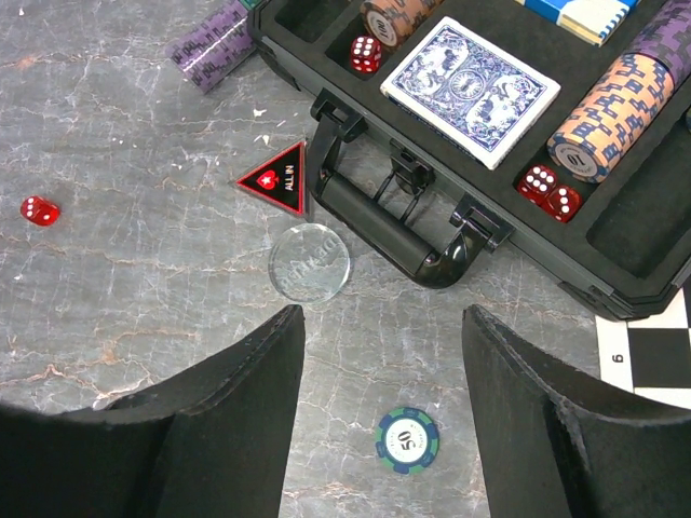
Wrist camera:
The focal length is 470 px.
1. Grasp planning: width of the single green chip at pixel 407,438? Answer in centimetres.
Close to 4.0 cm.
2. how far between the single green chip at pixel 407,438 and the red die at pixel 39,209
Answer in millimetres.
Close to 325 mm.
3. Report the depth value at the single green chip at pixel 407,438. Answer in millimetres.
The camera is 296 mm from the single green chip at pixel 407,438.
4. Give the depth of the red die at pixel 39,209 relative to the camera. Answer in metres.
0.356 m or so.
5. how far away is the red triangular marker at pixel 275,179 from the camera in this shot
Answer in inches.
13.6 in from the camera.
